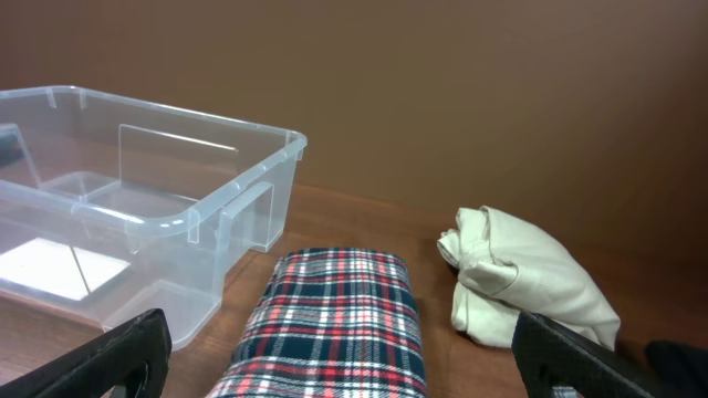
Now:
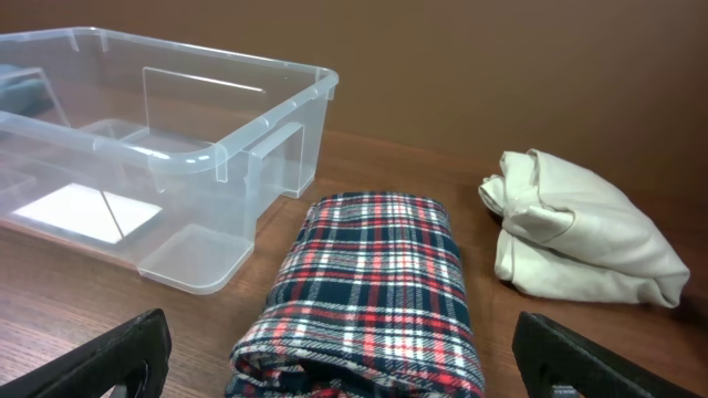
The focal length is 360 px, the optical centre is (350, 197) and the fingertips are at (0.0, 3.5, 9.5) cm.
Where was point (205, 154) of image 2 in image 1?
[178, 218]
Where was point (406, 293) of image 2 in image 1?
[364, 347]
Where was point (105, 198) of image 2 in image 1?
[75, 255]
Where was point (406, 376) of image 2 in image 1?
out of view
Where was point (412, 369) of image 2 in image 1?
out of view
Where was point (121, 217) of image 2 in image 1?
[89, 274]
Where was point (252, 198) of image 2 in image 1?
[222, 253]
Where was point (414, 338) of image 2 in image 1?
[370, 391]
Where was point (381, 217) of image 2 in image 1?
[344, 272]
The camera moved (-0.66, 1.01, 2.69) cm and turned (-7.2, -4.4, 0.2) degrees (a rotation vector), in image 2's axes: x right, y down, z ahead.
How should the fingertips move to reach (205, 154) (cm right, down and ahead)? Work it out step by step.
Same point in image 1: (178, 218)
Lens distortion: small
Without the rotation = (178, 218) rotated by (7.2, 4.4, -0.2) degrees = (211, 173)
Shift in y = 173 − 154 = 19 px
Pixels from centre = 173 − 197 = -24 px
Depth = (focal length × move down − pixels from centre × move ahead) ÷ shift = (360 × 1.01 − (-24) × 2.69) ÷ 19 = (363.6 − (-64.56)) ÷ 19 = 428.16 ÷ 19 = 22.5 cm
Right of the camera = (x − centre x) × depth ÷ focal length = (205 − 350) × 22.5 ÷ 360 = -9.1 cm
Down from the camera = (y − centre y) × depth ÷ focal length = (154 − 197) × 22.5 ÷ 360 = -2.7 cm
From the fingertips = (right, down, depth) − fingertips = (-9.1, -2.7, 22.5) − (0.0, 3.5, 9.5) = (-9.1, -6.2, 13.0) cm
If I closed now, would that point be between the fingertips? no
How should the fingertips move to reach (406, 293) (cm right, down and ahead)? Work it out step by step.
Same point in image 1: (364, 347)
Lens distortion: small
Without the rotation = (364, 347) rotated by (7.2, 4.4, -0.2) degrees = (391, 297)
Shift in x = 391 − 406 = -15 px
Pixels from centre = 391 − 350 = 41 px
Depth = (focal length × move right − pixels from centre × move ahead) ÷ shift = (360 × (-0.66) − 41 × 2.69) ÷ (-15) = (-237.6 − 110.29) ÷ (-15) = -347.89 ÷ (-15) = 23.2 cm
Right of the camera = (x − centre x) × depth ÷ focal length = (406 − 350) × 23.2 ÷ 360 = 3.6 cm
Down from the camera = (y − centre y) × depth ÷ focal length = (293 − 197) × 23.2 ÷ 360 = 6.2 cm
From the fingertips = (right, down, depth) − fingertips = (3.6, 6.2, 23.2) − (0.0, 3.5, 9.5) = (3.6, 2.7, 13.7) cm
If I closed now, would that point be between the fingertips? no
